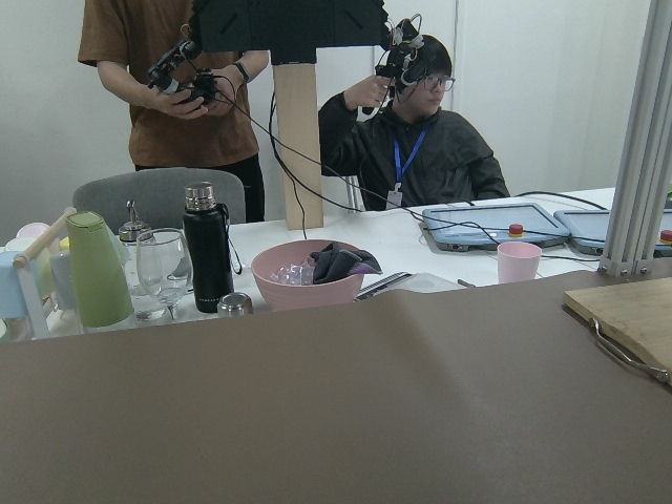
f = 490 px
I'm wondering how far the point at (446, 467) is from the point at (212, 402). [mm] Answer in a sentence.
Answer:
The straight-line distance between the point at (212, 402) and the point at (446, 467) is 236 mm.
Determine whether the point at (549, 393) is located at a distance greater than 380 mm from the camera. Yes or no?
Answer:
yes
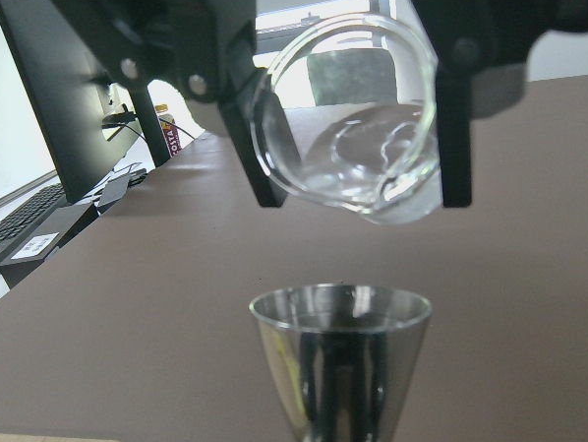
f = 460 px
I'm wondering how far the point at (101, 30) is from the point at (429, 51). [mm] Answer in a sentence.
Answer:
The straight-line distance between the point at (429, 51) and the point at (101, 30) is 82 mm.
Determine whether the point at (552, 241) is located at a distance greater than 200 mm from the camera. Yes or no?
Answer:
yes
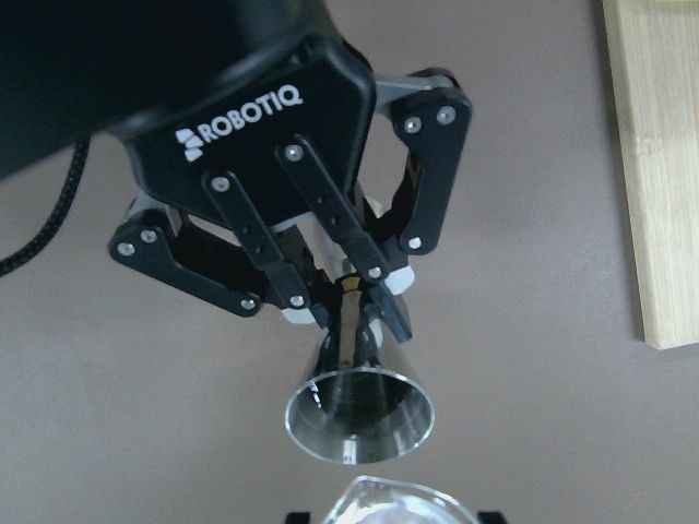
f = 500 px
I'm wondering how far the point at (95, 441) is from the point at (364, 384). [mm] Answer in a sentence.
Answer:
The straight-line distance between the point at (364, 384) and the point at (95, 441) is 309 mm.
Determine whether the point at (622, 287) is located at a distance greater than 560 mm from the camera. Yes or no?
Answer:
no
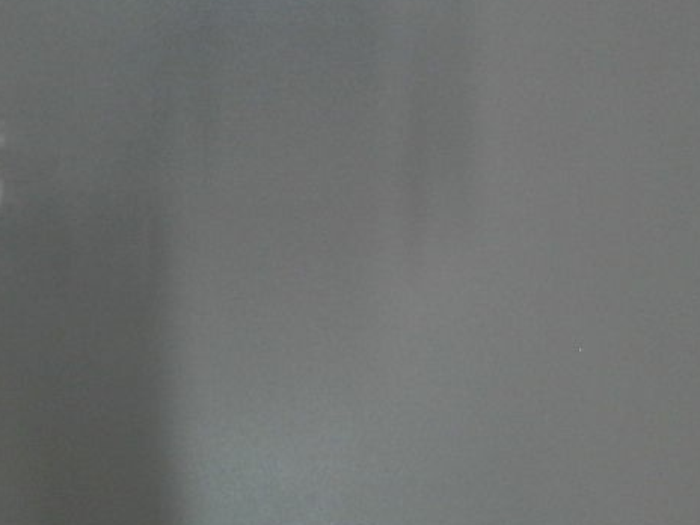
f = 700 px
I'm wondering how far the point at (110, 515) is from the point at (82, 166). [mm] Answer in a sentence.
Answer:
The straight-line distance between the point at (82, 166) and the point at (110, 515) is 173 mm.
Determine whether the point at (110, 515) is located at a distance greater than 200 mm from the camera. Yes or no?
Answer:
yes
